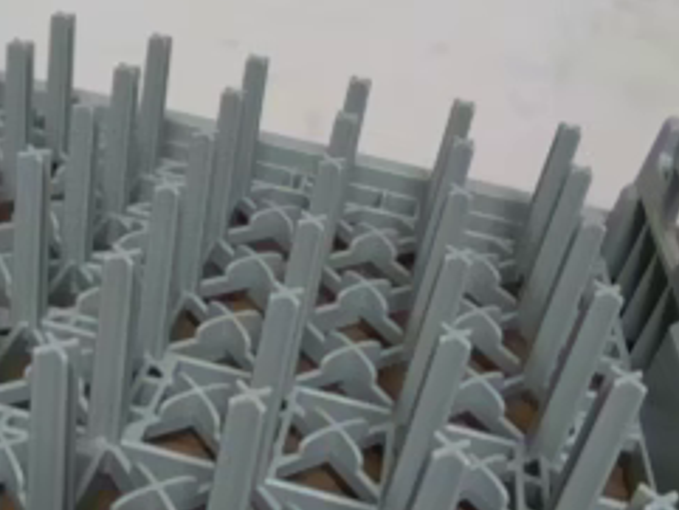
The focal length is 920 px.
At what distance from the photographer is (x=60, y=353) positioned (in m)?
0.250

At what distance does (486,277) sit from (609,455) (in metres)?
0.219

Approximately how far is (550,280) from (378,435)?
143 mm

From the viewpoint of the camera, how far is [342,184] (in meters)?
0.482

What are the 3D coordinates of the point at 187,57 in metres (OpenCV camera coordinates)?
(-0.100, -0.128, 0.591)

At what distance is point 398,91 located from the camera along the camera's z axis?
1.949ft

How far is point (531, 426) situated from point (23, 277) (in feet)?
0.687

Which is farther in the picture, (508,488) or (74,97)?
(74,97)

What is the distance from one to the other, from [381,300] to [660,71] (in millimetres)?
256

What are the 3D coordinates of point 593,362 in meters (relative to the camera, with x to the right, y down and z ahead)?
(0.095, 0.041, 0.358)

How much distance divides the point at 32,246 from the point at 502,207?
294 mm

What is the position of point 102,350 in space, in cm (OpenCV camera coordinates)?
(-8.2, 3.3, 30.8)

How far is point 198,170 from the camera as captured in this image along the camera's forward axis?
452mm

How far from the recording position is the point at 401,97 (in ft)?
1.952

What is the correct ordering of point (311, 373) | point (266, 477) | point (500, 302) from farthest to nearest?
point (500, 302) > point (311, 373) > point (266, 477)

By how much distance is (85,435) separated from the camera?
0.316m

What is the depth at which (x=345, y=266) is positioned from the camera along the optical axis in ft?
1.580

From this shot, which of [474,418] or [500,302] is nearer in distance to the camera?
[474,418]

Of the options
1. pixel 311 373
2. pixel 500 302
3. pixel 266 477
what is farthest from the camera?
pixel 500 302

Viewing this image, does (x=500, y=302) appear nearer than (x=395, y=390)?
No

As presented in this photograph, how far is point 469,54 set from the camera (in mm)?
581

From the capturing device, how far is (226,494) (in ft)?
0.857

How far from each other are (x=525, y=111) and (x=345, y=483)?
0.331 meters
